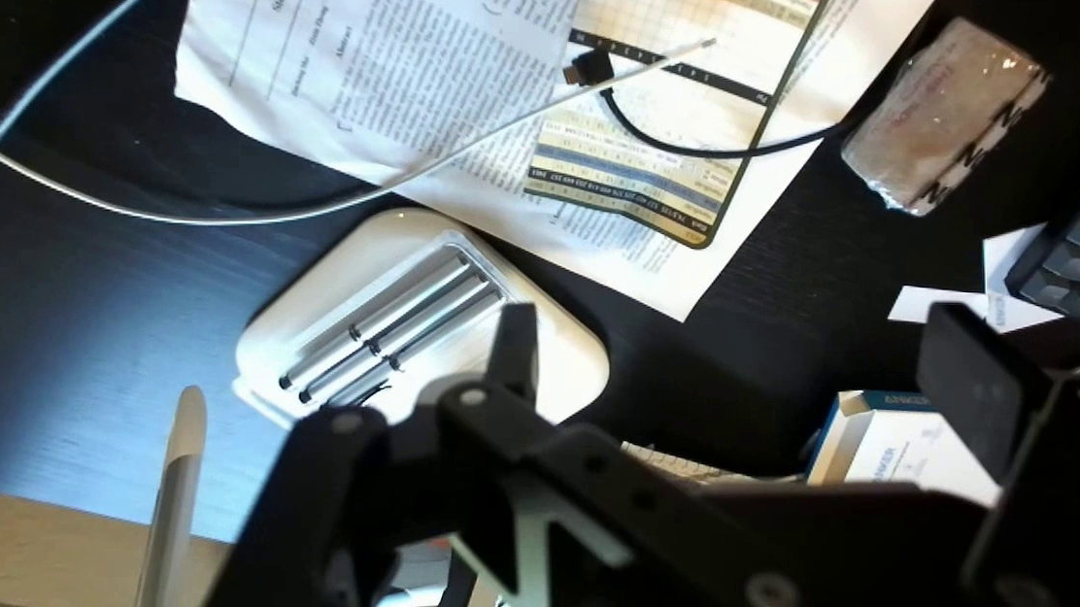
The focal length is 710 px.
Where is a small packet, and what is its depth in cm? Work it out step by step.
Location: (945, 117)
Edge pixels: (898, 76), (984, 153)
Span in pixels = sqrt((984 - 898)^2 + (153 - 76)^2) = 115 px
True span: about 4.9 cm
Distance = focal length * true span / span in pixels = 710 * 4.9 / 115 = 30.3 cm
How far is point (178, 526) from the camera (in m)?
0.28
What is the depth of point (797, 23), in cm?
31.2
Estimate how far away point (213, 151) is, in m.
0.34
